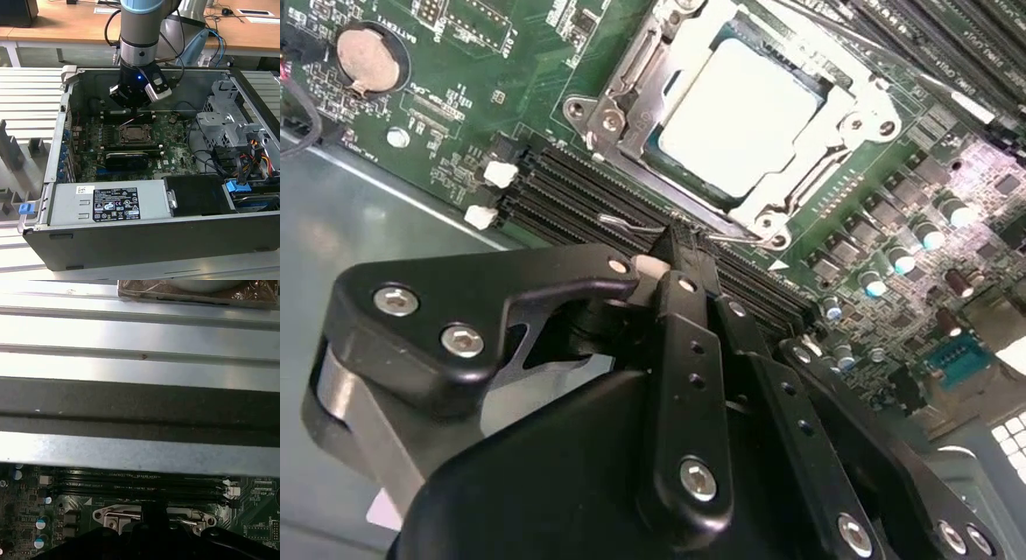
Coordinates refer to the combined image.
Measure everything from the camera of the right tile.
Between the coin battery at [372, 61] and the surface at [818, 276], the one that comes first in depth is the coin battery at [372, 61].
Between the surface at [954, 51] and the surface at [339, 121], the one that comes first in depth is the surface at [954, 51].
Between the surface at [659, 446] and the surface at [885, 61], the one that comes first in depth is the surface at [659, 446].
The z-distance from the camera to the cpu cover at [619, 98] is 15.6 centimetres.
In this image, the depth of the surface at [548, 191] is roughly 17.8 centimetres.
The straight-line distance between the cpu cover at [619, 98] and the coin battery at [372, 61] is 8.3 centimetres.
